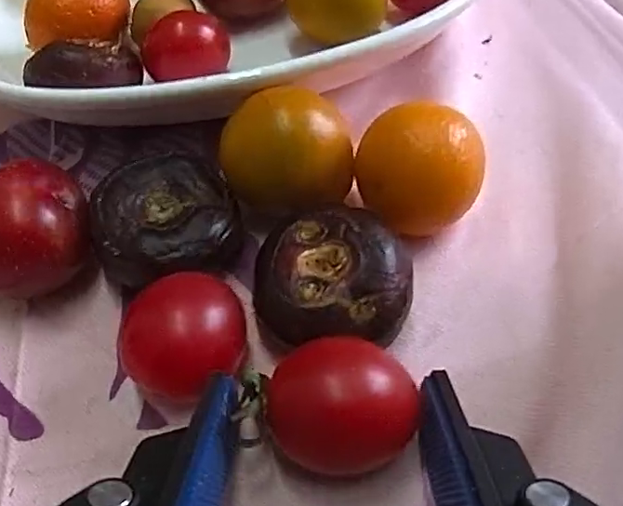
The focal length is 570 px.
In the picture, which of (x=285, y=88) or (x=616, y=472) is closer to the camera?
(x=616, y=472)

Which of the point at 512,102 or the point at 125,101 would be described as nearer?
the point at 125,101

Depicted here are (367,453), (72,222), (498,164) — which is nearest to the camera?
(367,453)

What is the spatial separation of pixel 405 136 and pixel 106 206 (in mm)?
82

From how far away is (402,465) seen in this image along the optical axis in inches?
4.68

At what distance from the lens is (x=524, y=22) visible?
22.7 centimetres

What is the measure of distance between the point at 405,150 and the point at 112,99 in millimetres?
84

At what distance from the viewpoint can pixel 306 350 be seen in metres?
0.112

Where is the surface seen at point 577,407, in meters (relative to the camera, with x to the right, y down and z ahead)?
(0.062, 0.036, 0.120)

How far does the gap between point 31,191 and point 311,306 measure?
80 mm

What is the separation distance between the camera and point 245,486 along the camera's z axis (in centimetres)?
11.9

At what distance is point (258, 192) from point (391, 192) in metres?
0.035

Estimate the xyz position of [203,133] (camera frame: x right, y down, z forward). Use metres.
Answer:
(-0.037, -0.040, 0.189)

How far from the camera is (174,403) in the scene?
12.1 centimetres

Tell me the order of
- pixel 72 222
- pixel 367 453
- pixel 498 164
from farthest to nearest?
pixel 498 164 → pixel 72 222 → pixel 367 453

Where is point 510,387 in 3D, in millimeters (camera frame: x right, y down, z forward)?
(47, 32, 127)

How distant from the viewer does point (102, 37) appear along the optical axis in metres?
0.202

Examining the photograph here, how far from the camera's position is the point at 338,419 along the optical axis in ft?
0.336

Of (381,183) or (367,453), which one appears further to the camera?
(381,183)

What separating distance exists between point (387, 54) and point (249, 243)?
2.90 inches

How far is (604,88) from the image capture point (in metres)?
0.192

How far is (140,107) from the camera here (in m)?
0.159
